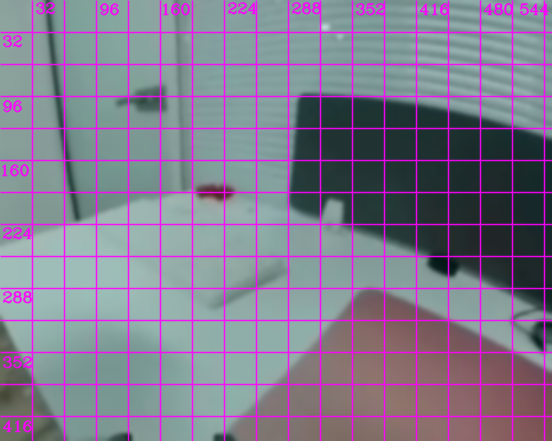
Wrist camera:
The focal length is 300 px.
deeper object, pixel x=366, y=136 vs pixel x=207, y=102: Pixel x=207, y=102.
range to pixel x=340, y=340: 30.2cm.
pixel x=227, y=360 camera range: 25.3cm.
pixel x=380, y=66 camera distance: 54.4cm.
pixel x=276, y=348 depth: 27.9cm.
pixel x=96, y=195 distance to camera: 122.0cm.
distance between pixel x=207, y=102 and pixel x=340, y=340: 66.8cm.
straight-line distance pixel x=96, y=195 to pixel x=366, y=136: 117.5cm.
